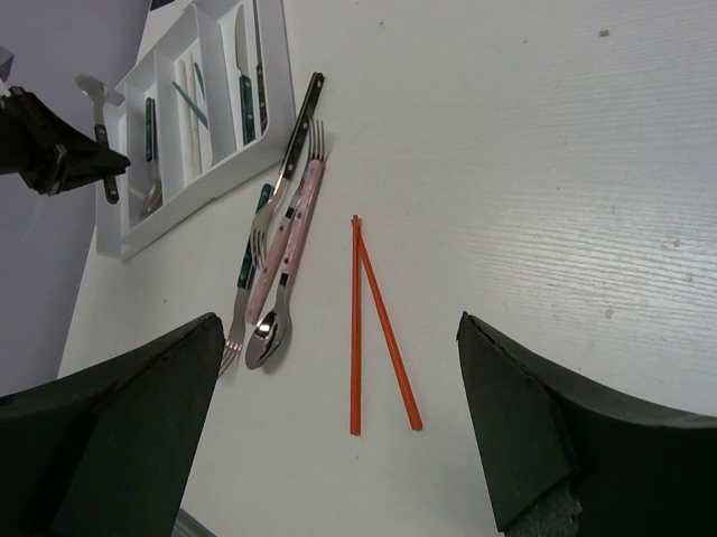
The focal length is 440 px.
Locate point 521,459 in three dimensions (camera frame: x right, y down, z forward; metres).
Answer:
(0.035, 0.039, 0.093)

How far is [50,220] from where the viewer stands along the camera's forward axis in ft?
2.262

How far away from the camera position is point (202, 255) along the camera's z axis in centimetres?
52.7

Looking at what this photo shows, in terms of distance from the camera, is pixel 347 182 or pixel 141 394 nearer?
pixel 141 394

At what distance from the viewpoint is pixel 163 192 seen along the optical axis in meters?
0.576

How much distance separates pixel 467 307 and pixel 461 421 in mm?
83

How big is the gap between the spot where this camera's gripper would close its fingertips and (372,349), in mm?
224

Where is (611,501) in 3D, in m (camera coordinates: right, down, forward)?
(0.037, 0.033, 0.063)

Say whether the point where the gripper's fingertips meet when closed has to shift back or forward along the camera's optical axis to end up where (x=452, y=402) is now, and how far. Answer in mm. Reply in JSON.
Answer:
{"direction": "forward", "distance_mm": 171}

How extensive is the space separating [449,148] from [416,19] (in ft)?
0.461

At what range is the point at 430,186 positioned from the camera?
36.2cm

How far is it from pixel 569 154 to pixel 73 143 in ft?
1.670

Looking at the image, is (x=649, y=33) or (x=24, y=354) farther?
(x=24, y=354)

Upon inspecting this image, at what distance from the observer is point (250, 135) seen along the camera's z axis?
19.61 inches

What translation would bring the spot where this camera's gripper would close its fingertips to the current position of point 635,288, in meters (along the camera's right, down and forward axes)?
(0.176, -0.009, 0.118)

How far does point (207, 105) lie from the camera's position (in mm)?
511

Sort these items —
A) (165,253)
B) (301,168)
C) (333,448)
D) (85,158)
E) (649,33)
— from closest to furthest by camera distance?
(649,33) < (333,448) < (301,168) < (85,158) < (165,253)

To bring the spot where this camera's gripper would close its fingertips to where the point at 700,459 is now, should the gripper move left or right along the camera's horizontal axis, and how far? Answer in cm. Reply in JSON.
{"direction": "right", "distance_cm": 4.4}

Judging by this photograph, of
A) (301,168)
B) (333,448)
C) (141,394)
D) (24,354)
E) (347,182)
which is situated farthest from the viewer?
(24,354)

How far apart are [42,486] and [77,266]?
0.788 metres

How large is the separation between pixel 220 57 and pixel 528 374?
1.959ft

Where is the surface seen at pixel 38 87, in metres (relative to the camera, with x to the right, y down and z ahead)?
(-0.482, -0.282, 0.653)

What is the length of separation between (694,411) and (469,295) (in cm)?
14.8

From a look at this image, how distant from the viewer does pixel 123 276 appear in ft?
2.056

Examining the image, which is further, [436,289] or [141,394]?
[436,289]

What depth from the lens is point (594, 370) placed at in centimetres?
27.2

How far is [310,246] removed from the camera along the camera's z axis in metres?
0.426
